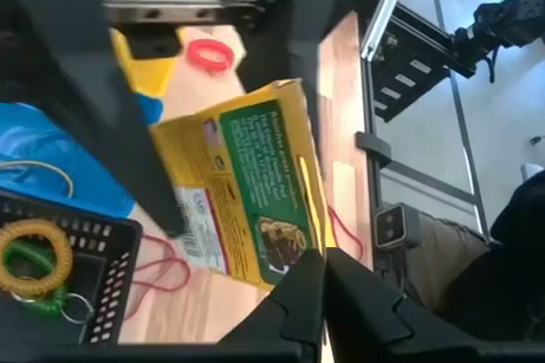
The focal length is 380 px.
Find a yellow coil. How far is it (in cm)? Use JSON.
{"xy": [34, 226], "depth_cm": 25.2}
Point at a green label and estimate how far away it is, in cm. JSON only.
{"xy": [253, 124], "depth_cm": 11.7}
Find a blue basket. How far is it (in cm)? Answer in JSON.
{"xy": [17, 135], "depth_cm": 30.5}
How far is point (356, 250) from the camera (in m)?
0.436
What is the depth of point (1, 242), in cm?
24.3
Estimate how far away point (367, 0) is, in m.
0.638
